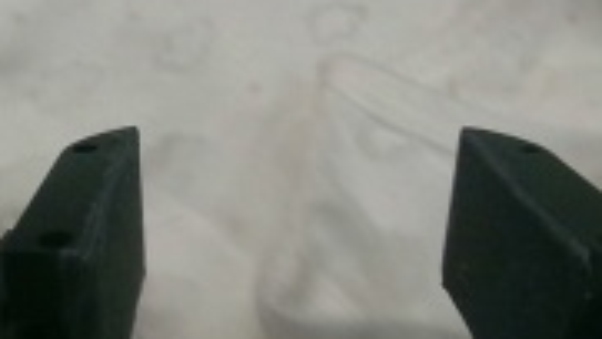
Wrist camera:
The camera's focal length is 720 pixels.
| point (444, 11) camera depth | 23 cm. |
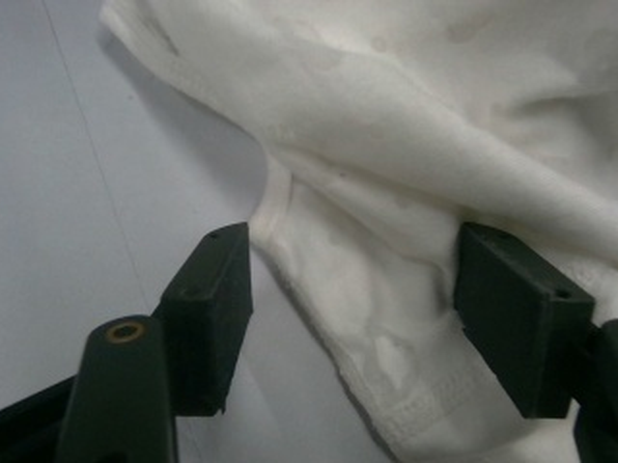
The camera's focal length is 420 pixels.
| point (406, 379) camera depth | 10 cm. |
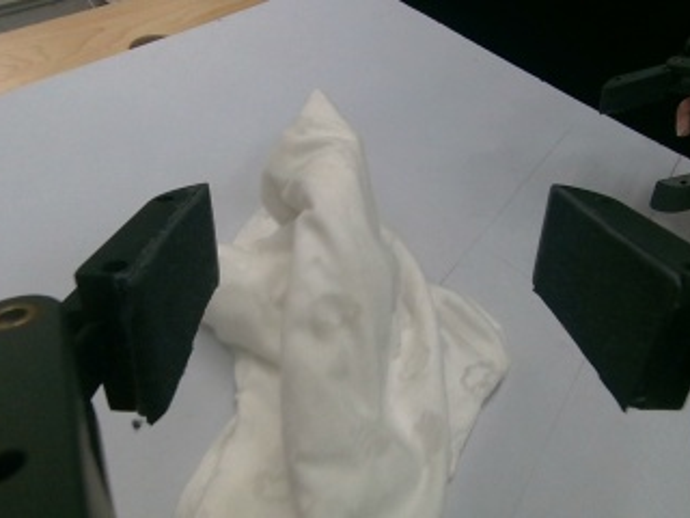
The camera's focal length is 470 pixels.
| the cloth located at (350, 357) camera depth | 16 cm. |
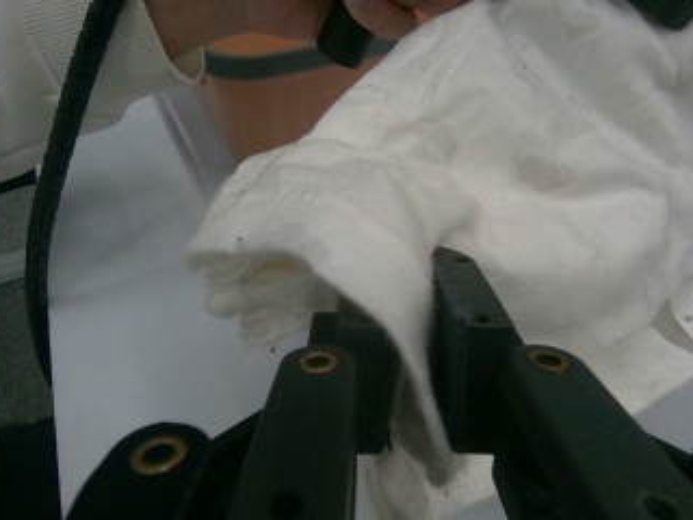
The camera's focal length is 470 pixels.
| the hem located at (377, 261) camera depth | 9 cm. |
